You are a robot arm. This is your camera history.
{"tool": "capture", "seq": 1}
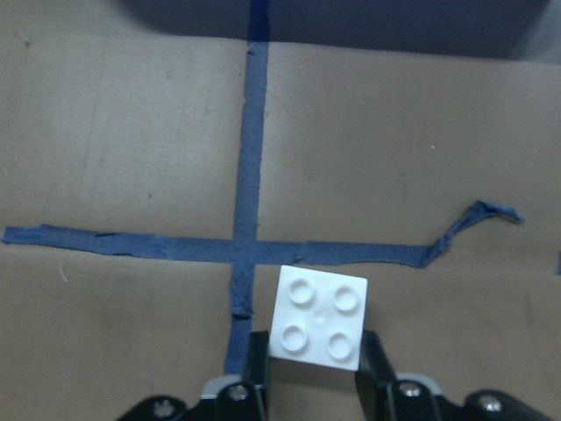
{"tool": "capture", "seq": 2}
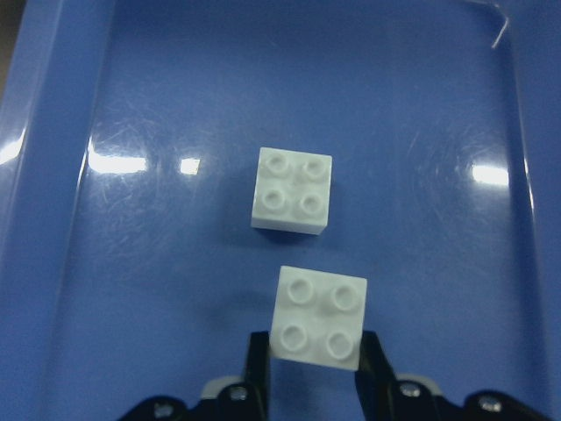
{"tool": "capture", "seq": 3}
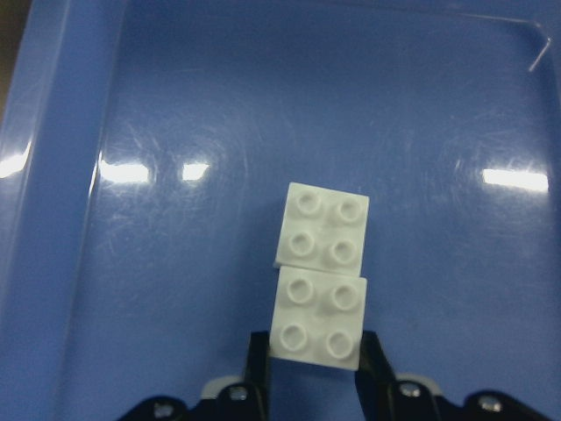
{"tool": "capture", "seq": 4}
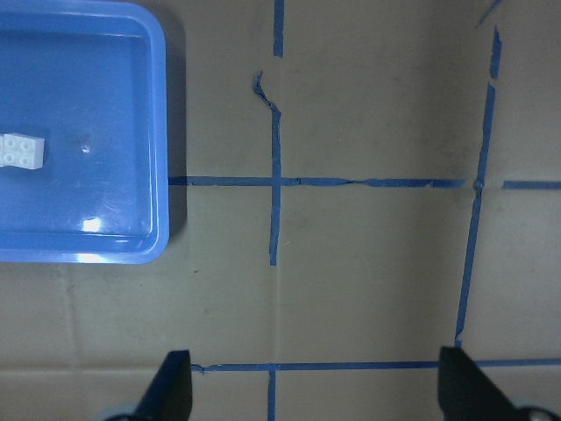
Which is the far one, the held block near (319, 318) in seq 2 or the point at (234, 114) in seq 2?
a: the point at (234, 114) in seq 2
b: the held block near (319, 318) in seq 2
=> a
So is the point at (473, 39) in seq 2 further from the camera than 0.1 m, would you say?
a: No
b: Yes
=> b
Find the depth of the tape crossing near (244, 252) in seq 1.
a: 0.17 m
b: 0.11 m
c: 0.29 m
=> a
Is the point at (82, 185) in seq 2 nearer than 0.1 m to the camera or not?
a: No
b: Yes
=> a
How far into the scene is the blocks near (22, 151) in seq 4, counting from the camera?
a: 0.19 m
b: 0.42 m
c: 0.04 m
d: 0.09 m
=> b
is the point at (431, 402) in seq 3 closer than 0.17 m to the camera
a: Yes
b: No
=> a
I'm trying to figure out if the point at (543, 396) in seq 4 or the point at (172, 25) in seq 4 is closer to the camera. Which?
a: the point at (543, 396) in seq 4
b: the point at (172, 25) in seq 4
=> b
